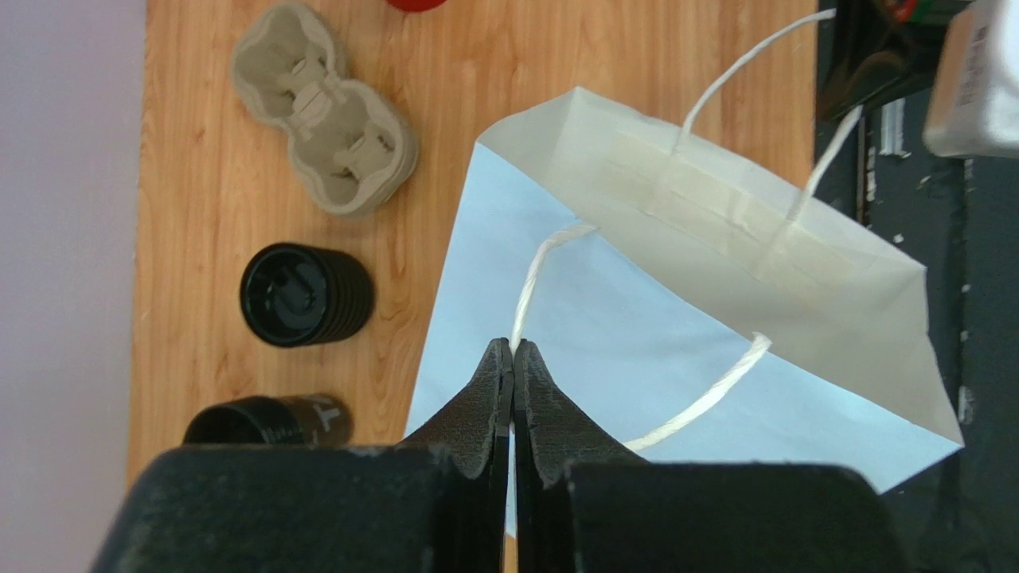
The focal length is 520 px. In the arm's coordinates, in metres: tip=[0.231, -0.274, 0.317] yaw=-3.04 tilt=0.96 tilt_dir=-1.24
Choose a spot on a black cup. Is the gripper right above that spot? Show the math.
Black cup: at (306, 283)
Going straight down, the gripper lands at: (626, 331)
Gap right in the image ≈ -0.268 m
Gap up in the image ≈ 0.037 m
Image right, in the arm's axes = (cos(yaw), sin(yaw)) = (cos(-3.04), sin(-3.04)) = (-0.995, -0.101)
Image up, in the arm's axes = (-sin(yaw), cos(yaw)) = (0.101, -0.995)
Move = gap right · image right + gap up · image up = -0.268 · (-0.995, -0.101) + 0.037 · (0.101, -0.995) = (0.270, -0.010) m
Target = tip + move = (0.231, -0.274) + (0.270, -0.010) = (0.501, -0.284) m
Length of the move = √(0.270² + (-0.010)²) = 0.270 m
Lined up (within 0.02 m)? 0.270 ≥ 0.02, so no
